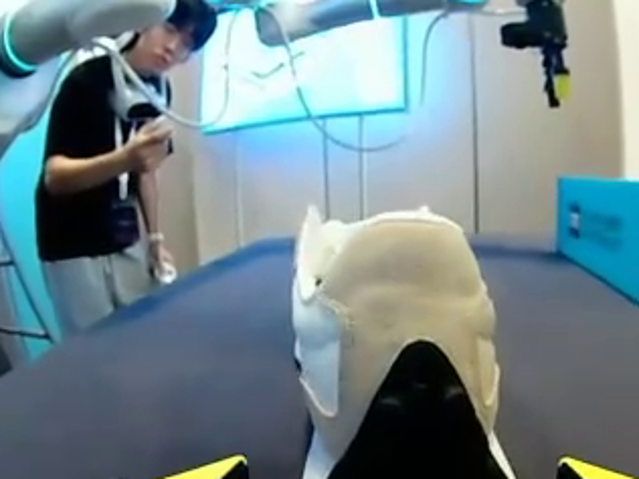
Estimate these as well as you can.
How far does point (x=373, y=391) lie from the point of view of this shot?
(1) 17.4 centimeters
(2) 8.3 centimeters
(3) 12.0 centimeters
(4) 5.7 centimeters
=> (3)
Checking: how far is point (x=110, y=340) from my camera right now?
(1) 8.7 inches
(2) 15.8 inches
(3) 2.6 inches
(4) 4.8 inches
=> (2)
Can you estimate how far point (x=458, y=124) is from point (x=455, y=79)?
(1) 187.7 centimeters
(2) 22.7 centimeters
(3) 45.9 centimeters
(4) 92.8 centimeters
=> (2)
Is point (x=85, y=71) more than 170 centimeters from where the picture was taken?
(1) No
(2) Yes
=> (1)
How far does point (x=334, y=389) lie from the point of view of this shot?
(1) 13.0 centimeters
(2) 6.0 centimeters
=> (1)
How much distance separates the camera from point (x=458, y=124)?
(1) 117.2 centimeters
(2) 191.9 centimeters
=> (2)
